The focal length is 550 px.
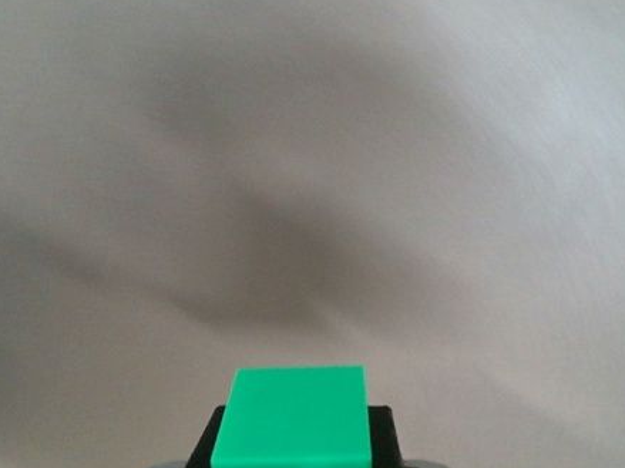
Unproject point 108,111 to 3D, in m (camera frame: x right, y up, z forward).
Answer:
(-0.078, 0.047, 0.214)

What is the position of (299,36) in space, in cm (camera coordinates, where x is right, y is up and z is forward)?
(-0.4, 6.9, 19.3)

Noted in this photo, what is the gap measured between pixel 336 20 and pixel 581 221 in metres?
0.111

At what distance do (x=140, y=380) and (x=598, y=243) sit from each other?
195 mm

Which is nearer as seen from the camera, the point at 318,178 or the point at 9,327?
the point at 318,178

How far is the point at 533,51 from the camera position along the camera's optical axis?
0.588 ft

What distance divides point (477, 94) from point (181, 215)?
0.394ft

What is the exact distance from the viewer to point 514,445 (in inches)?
8.61

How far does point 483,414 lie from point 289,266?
0.321ft

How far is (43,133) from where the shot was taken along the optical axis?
8.73 inches

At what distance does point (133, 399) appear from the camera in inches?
9.76

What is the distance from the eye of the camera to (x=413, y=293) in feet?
0.689

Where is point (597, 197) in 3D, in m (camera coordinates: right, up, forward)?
(0.100, 0.013, 0.187)

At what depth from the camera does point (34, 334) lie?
24.9cm

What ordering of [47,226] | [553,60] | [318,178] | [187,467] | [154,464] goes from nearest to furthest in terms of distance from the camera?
1. [187,467]
2. [553,60]
3. [318,178]
4. [47,226]
5. [154,464]

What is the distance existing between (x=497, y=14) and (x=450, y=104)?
3.2cm

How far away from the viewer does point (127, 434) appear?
0.254 m

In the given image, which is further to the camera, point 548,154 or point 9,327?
point 9,327

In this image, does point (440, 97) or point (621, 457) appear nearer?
point (440, 97)

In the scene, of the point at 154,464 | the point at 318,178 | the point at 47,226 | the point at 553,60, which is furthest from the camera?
the point at 154,464

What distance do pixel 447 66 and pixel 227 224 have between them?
0.101m

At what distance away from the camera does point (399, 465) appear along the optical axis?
0.403 feet

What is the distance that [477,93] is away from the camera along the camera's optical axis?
7.33 inches
